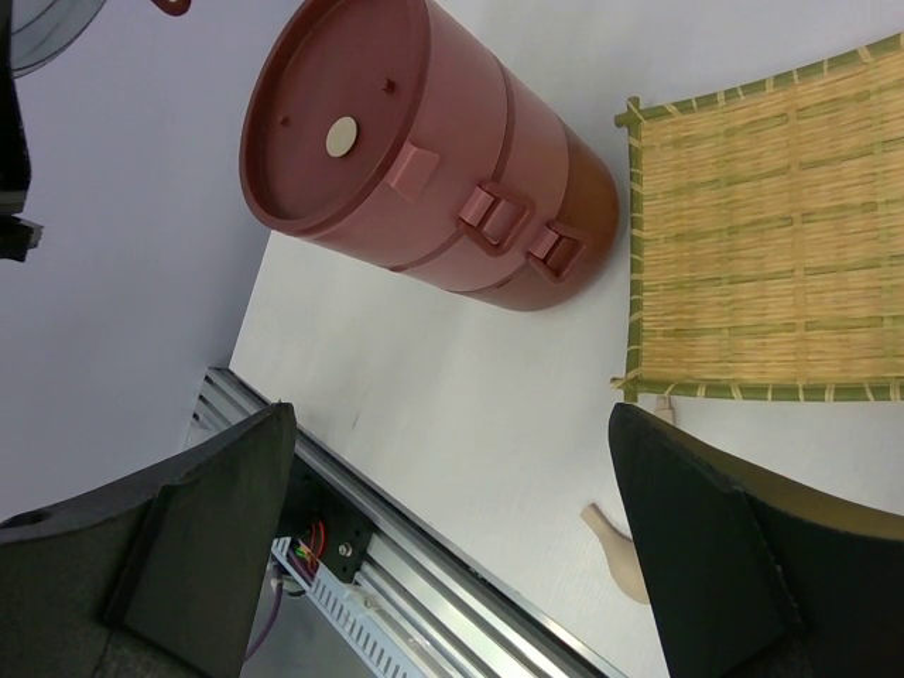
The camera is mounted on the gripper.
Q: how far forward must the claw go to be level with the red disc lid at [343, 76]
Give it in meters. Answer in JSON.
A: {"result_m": 0.215}
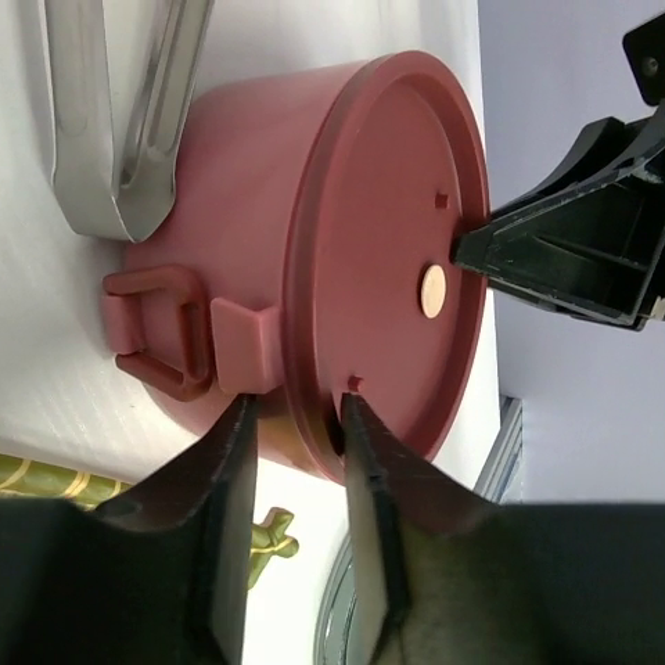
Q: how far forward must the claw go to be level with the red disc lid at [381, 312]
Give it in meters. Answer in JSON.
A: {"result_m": 0.042}
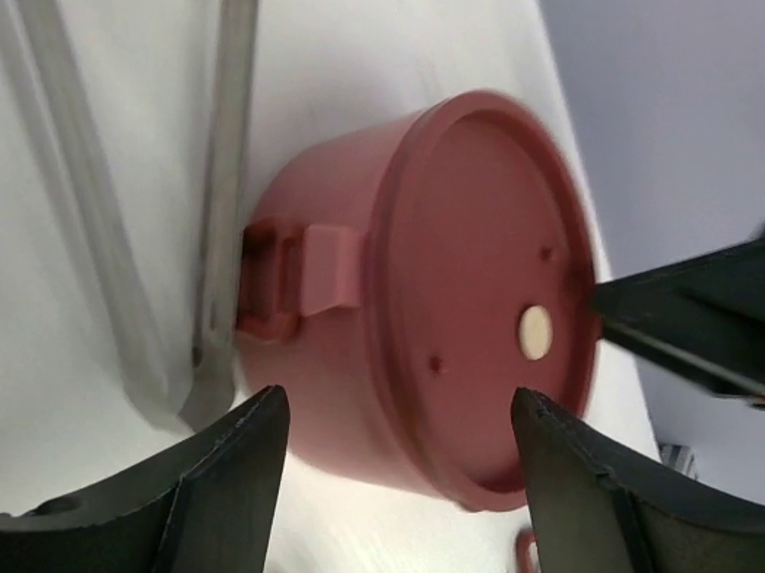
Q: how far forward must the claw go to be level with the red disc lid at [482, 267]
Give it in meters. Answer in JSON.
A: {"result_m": 0.059}
